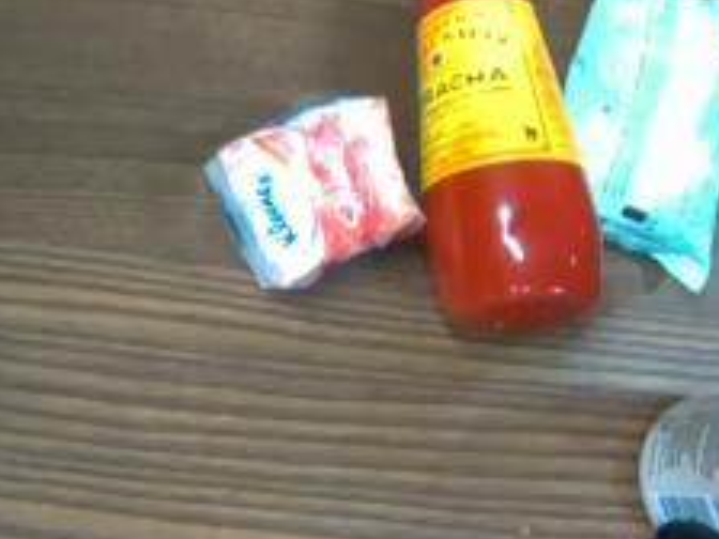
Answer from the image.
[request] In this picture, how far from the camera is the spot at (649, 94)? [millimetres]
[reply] approx. 439 millimetres
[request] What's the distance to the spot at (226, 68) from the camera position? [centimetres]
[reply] approx. 40.8 centimetres
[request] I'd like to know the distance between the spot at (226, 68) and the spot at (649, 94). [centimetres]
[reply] approx. 16.8 centimetres
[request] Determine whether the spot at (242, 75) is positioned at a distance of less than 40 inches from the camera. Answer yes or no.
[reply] yes
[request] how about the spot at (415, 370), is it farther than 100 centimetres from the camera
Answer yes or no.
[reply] no
